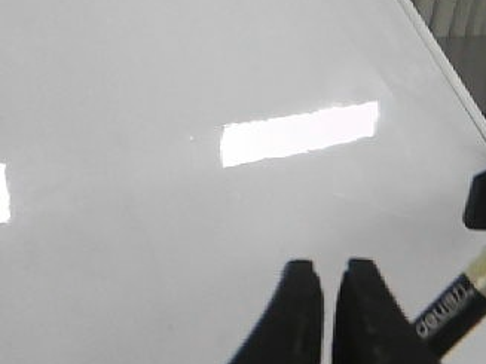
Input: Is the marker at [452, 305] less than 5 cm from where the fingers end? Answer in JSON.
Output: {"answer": false}
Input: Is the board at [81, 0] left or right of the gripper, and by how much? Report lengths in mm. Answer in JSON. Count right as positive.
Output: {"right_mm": -135}
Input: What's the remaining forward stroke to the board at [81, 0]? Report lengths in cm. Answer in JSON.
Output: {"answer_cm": 30.5}
